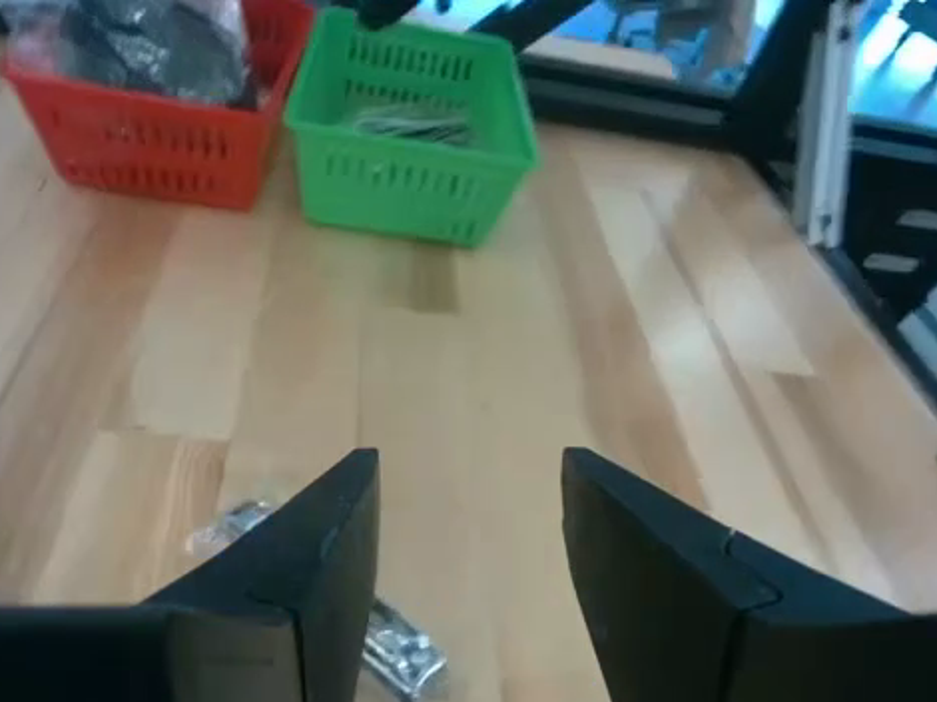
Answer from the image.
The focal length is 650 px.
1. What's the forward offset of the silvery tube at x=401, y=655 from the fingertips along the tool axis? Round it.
That'd be 5 cm.
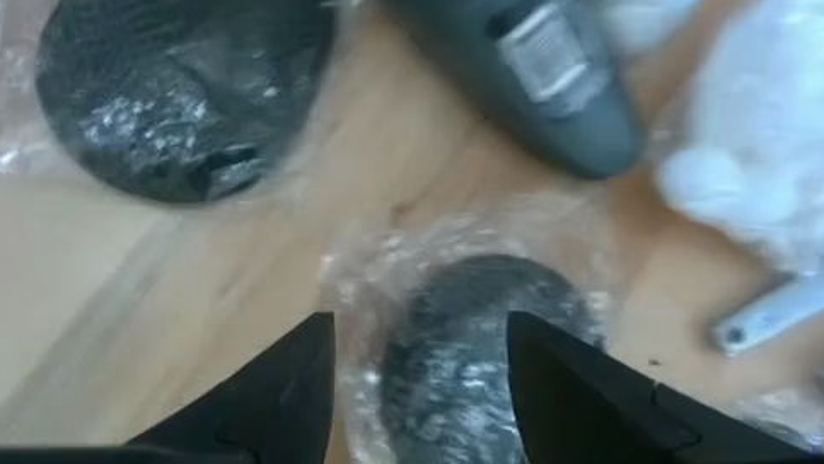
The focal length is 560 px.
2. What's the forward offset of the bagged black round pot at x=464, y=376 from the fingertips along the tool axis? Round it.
That'd be 4 cm.
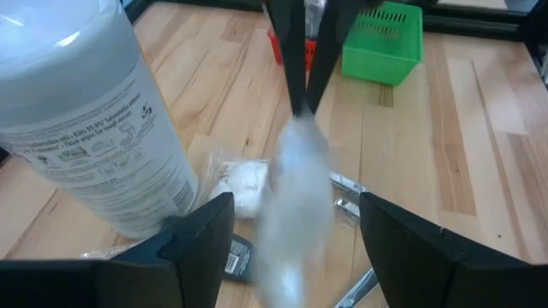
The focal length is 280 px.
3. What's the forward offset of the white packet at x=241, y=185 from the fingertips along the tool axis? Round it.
That'd be 18 cm.
